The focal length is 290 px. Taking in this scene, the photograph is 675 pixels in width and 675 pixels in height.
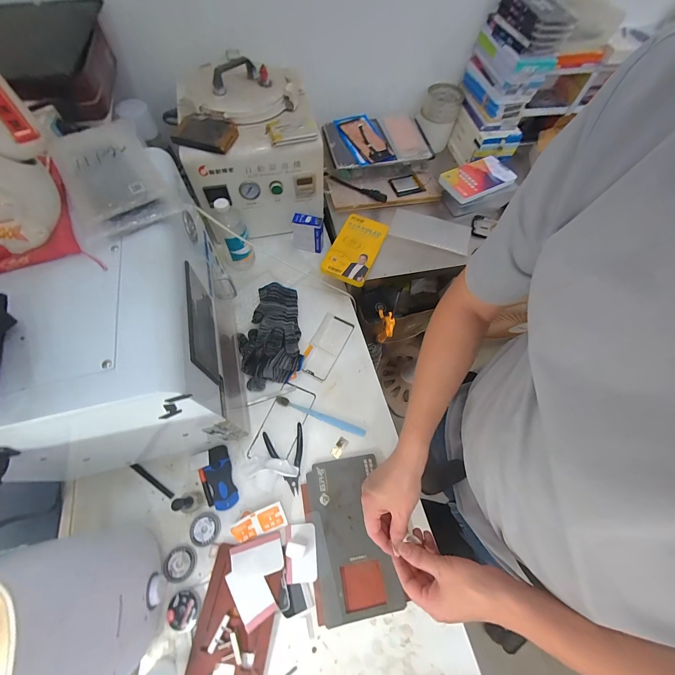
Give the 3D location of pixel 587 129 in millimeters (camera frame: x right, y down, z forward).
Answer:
(175, -145, 203)

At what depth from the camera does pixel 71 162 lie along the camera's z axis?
35.2 centimetres

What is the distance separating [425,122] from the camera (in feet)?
2.642

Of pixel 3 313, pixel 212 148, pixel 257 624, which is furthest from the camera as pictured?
pixel 212 148

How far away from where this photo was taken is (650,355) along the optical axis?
0.186 meters

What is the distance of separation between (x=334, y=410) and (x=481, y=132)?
0.796 m

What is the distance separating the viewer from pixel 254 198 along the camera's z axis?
65.8 centimetres

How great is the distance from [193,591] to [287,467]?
22.0 cm

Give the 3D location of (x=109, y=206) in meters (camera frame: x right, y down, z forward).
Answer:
(-0.248, -0.142, 0.317)

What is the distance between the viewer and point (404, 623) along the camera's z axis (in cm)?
45.2

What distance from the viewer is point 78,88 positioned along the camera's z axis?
46.0 cm

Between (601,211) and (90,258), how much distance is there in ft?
1.530

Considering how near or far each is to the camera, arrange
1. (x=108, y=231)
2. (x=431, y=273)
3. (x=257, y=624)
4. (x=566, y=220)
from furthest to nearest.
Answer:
(x=431, y=273) → (x=257, y=624) → (x=108, y=231) → (x=566, y=220)

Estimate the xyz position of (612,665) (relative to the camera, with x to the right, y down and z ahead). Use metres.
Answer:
(0.238, 0.284, 0.252)

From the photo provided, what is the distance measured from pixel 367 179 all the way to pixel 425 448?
69.2 centimetres

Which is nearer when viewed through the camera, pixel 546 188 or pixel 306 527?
pixel 546 188

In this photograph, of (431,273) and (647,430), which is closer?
(647,430)

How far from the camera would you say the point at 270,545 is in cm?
47.8

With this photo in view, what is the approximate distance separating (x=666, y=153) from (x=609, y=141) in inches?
1.36

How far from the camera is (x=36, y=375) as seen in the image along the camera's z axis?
0.262 metres

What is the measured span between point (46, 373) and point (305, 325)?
17.45 inches

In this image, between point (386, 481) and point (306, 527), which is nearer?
point (386, 481)

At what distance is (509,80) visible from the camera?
65.3cm
